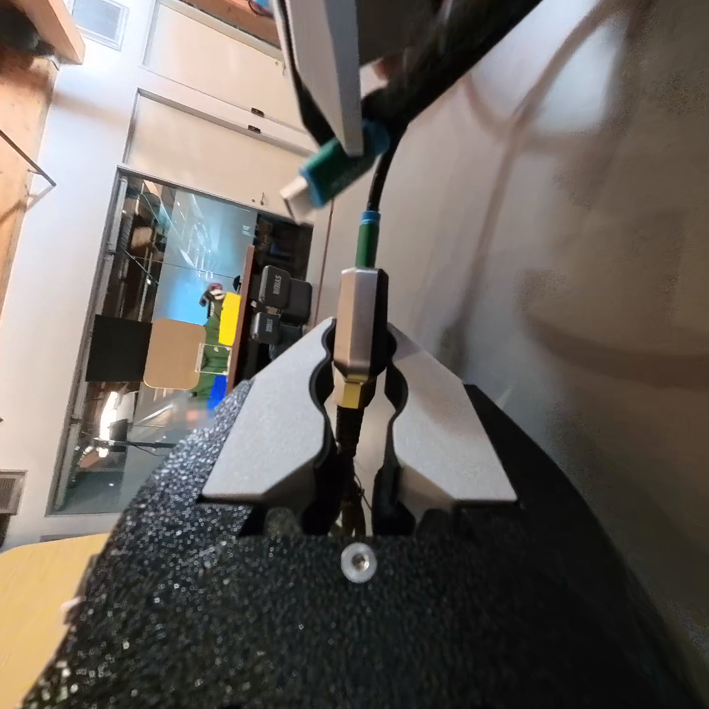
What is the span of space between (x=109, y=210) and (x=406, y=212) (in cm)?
435.0

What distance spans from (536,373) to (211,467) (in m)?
0.106

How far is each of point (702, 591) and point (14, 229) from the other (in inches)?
181.63

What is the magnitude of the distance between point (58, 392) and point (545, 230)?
429.8 cm

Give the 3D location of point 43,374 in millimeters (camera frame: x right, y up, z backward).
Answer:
(-3120, -190, -3047)

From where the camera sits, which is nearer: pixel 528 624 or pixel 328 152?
pixel 528 624

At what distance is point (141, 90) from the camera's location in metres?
3.443

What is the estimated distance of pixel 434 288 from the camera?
0.577 feet

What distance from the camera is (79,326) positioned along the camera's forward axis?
10.395 feet

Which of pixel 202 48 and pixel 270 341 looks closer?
pixel 270 341

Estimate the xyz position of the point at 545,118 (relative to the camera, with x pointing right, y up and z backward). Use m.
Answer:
(0.076, 0.094, -0.119)

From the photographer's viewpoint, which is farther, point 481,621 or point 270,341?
point 270,341

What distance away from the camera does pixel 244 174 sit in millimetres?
3849

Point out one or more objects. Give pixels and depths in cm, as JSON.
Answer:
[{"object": "silver switch", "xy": [356, 324], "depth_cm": 10.2}]

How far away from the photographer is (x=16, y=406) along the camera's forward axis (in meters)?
2.964

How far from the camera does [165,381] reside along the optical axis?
1497 mm

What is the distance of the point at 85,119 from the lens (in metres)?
3.244

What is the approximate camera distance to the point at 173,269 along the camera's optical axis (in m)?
3.543
